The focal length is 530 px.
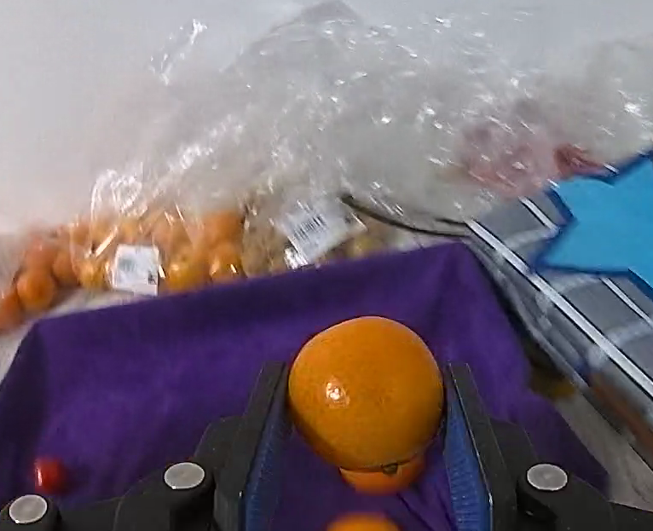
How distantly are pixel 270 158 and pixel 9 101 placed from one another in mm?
285

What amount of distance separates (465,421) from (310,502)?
17.1cm

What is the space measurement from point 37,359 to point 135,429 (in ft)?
0.37

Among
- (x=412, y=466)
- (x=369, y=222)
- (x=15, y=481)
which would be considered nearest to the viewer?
(x=412, y=466)

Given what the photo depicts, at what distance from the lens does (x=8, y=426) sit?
11.78 inches

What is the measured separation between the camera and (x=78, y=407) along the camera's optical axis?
1.076 ft

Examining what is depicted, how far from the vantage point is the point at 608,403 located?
222mm

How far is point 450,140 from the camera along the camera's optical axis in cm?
40.6

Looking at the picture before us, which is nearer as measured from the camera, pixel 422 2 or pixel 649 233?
pixel 649 233

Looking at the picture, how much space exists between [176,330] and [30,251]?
0.719ft

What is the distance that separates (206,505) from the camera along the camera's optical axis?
77 millimetres

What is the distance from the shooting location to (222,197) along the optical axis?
431mm

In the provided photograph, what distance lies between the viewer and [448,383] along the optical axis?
0.11 meters

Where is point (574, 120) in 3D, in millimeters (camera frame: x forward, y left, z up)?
(388, -205, 120)

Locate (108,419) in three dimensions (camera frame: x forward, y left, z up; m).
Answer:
(0.315, 0.144, -0.102)

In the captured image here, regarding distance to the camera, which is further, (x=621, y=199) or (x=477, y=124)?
(x=477, y=124)

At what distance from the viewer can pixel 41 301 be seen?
1.443ft

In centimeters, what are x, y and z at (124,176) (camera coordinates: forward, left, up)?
(45.1, 18.6, 7.9)

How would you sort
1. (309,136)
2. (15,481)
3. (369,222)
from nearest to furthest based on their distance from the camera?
1. (15,481)
2. (369,222)
3. (309,136)

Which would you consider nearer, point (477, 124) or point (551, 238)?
point (551, 238)

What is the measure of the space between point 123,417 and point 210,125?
25.2 cm

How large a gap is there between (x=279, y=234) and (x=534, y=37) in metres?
0.28

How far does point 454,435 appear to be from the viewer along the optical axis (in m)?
0.10
